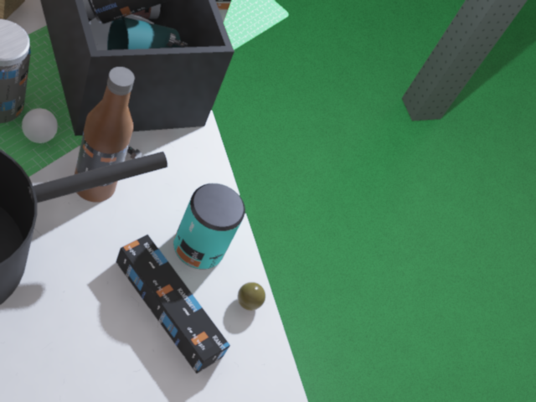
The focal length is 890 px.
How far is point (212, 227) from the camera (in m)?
1.13
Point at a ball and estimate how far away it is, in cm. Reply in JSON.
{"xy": [251, 296], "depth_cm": 117.2}
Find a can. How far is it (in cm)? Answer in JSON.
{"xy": [208, 225], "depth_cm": 112.5}
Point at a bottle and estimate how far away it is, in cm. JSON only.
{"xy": [107, 132], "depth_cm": 110.3}
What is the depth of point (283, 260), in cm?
228.1
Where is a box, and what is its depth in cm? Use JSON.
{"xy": [172, 303], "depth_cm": 112.7}
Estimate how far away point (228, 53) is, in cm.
121.8
